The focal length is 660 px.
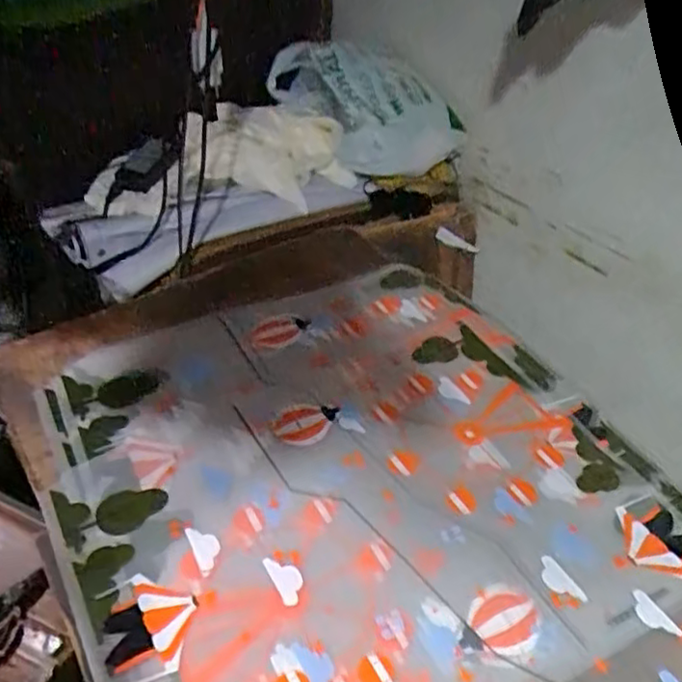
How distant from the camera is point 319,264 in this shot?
3.670 feet

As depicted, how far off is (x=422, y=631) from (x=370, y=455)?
209mm

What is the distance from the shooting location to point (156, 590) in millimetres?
621

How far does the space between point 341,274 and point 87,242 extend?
41.6 centimetres

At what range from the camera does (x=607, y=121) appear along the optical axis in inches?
41.73

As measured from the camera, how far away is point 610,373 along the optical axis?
1.11m

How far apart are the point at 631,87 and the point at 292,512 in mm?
819

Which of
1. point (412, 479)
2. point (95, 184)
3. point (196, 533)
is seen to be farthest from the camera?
point (95, 184)

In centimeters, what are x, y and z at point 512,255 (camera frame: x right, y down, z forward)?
(32.7, -16.2, 124.8)

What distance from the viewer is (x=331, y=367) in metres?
0.86

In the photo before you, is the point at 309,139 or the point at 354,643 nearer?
the point at 354,643

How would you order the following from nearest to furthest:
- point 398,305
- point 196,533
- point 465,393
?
point 196,533
point 465,393
point 398,305

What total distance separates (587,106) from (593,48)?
3.50 inches

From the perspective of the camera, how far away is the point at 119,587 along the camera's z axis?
621mm

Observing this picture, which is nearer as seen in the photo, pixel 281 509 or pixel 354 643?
pixel 354 643

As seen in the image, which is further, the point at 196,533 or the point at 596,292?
the point at 596,292

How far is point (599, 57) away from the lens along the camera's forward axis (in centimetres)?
101.5

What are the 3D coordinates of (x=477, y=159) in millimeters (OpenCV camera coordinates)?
(266, -354, 1278)

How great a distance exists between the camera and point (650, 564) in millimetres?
675

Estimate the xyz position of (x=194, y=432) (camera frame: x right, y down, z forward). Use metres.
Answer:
(-0.173, 0.108, 0.773)

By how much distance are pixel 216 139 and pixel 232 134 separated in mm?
30

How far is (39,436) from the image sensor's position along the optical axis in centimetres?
74.7

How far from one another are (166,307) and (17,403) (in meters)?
0.28
